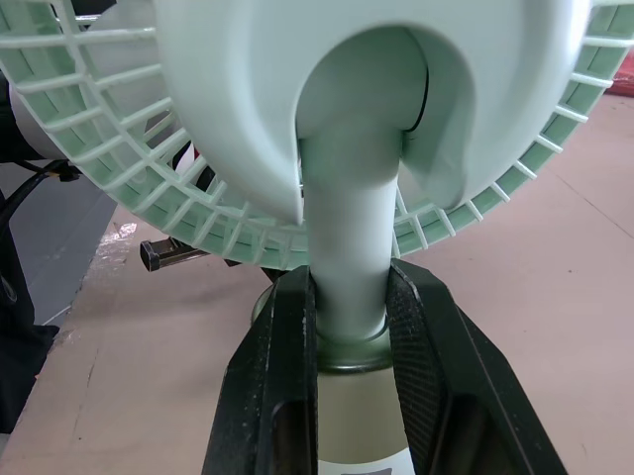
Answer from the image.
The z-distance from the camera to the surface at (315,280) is 86 mm.
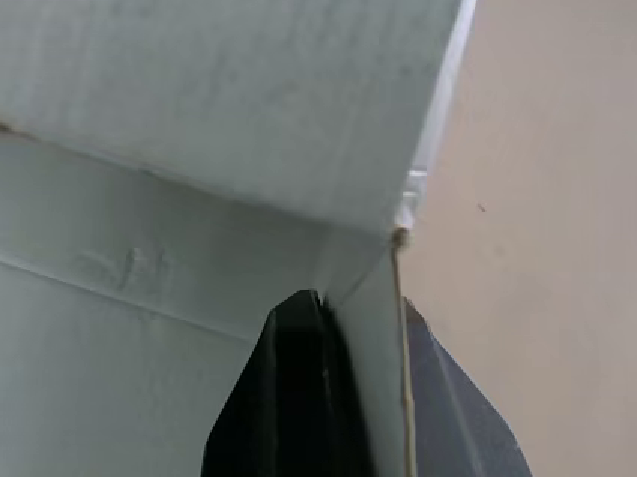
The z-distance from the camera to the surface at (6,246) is 116 mm.
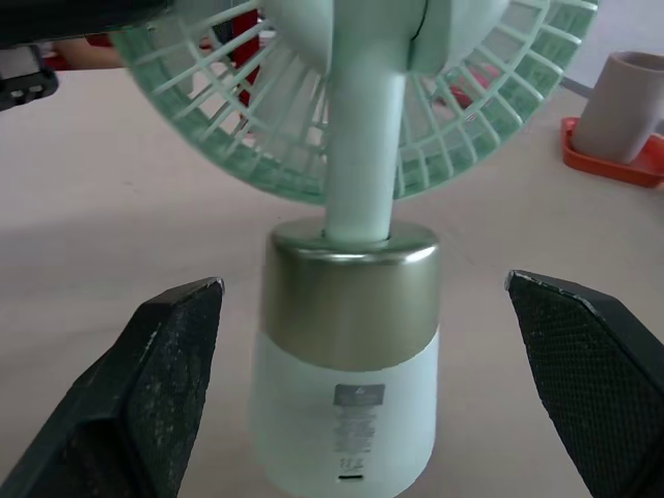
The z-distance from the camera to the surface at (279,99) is 113 mm.
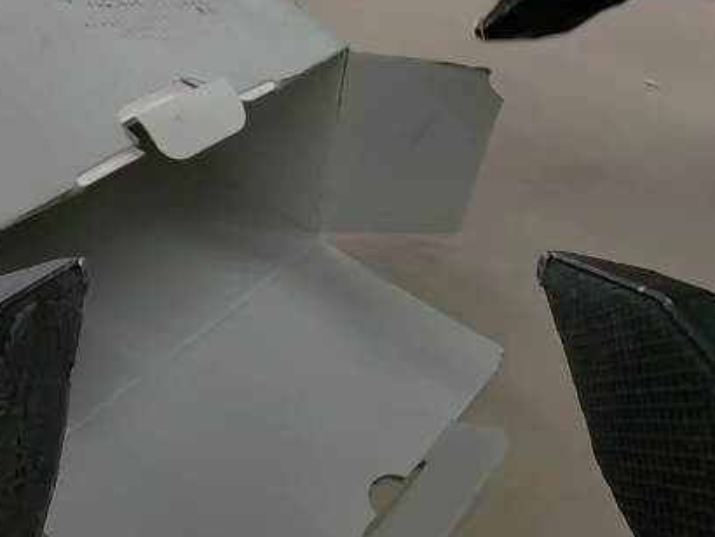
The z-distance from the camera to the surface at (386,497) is 198 mm.
